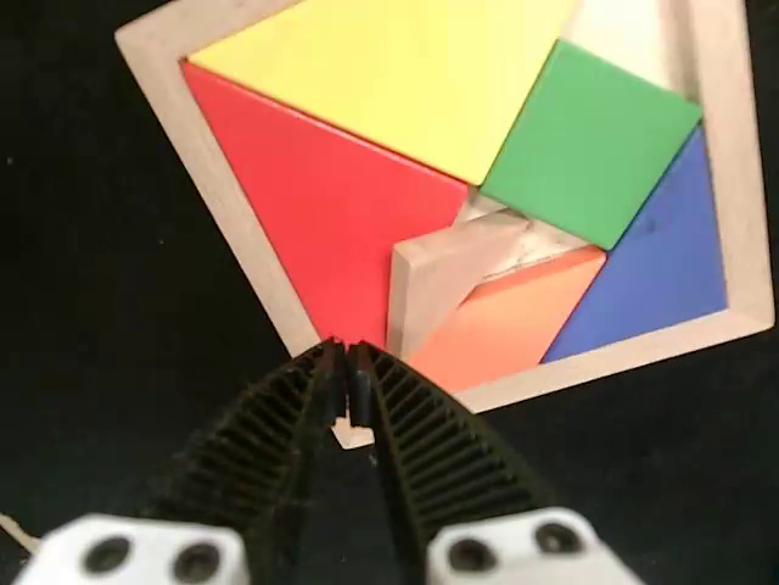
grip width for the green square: 3.6 cm.
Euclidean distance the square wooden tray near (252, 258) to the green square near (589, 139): 8.3 cm.
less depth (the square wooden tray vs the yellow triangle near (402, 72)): The yellow triangle.
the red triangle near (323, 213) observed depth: 13.0 cm.
